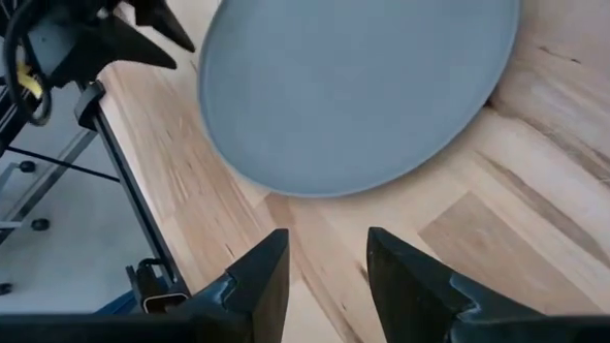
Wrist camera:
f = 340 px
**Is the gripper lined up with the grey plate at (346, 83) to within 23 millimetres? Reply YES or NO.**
NO

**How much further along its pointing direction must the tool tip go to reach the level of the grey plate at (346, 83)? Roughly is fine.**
about 7 inches

